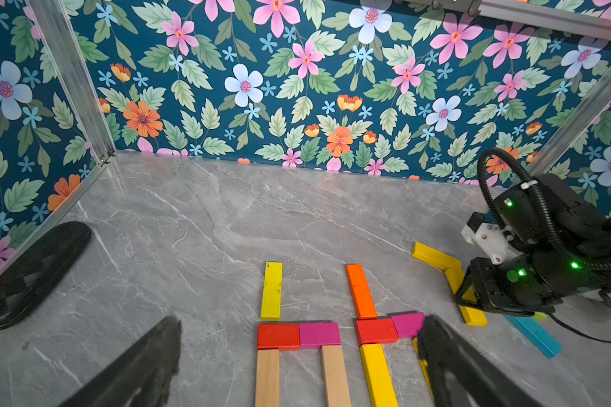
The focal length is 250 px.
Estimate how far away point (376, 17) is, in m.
0.486
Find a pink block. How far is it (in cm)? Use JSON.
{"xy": [318, 334], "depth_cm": 36.3}
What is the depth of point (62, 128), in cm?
51.9
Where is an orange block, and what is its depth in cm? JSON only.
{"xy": [365, 308], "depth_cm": 40.2}
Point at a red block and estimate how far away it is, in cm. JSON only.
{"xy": [279, 337], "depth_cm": 35.0}
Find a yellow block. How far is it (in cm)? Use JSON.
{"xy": [274, 268], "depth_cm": 42.7}
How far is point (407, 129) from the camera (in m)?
0.637
